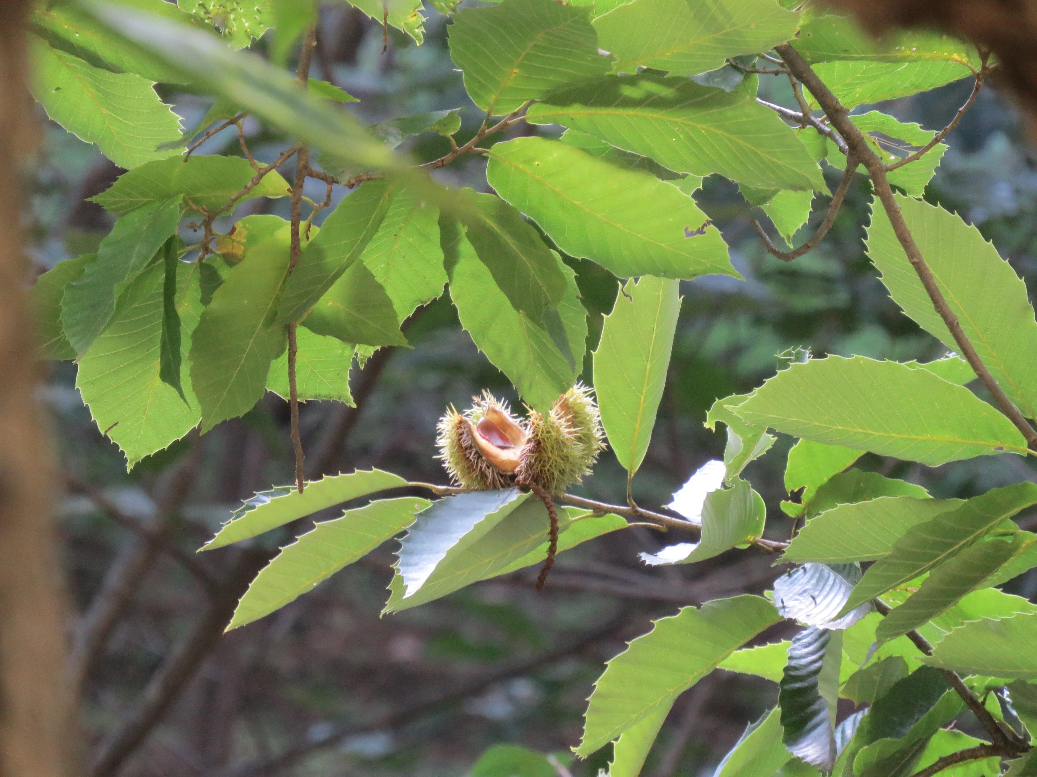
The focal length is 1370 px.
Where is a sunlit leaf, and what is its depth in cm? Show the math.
Location: (687, 129)
Edges: (535, 104), (819, 168)
Apparent size = sqrt((819 - 535)^2 + (168 - 104)^2) = 291 px
Actual size: about 11.3 cm
Distance = focal length * actual size / apparent size = 1370 * 11.3 / 291 = 53.2 cm
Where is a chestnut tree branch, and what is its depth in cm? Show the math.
Location: (296, 255)
Edges: (296, 487), (312, 27)
Apparent size = sqrt((312 - 296)^2 + (487 - 27)^2) = 460 px
Actual size: about 18.1 cm
Distance = focal length * actual size / apparent size = 1370 * 18.1 / 460 = 53.9 cm
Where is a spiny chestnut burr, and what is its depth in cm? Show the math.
Location: (522, 443)
Edges: (441, 451), (603, 436)
Apparent size = sqrt((603 - 441)^2 + (451 - 436)^2) = 163 px
Actual size: about 7.4 cm
Distance = focal length * actual size / apparent size = 1370 * 7.4 / 163 = 62.2 cm
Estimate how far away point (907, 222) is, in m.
0.56
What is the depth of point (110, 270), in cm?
53.0
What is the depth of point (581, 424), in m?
0.65
